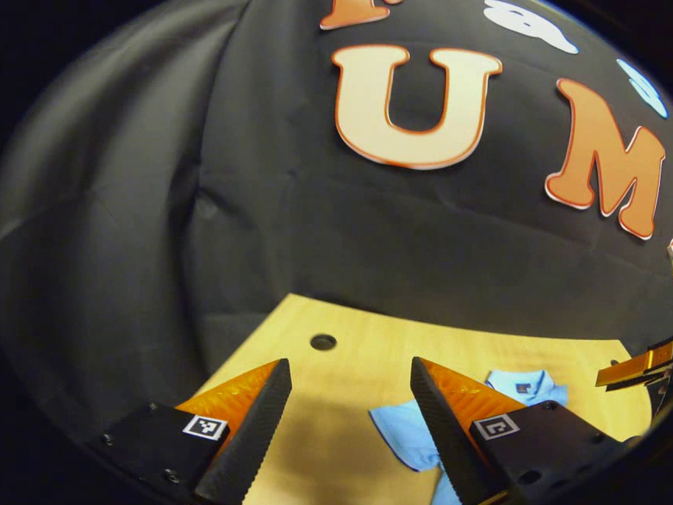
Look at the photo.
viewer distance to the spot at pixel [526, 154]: 12.5 inches
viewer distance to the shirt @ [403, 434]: 10.5 inches
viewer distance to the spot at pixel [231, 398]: 3.6 inches
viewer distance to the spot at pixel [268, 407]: 3.9 inches
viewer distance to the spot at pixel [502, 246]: 16.2 inches
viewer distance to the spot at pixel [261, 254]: 24.1 inches
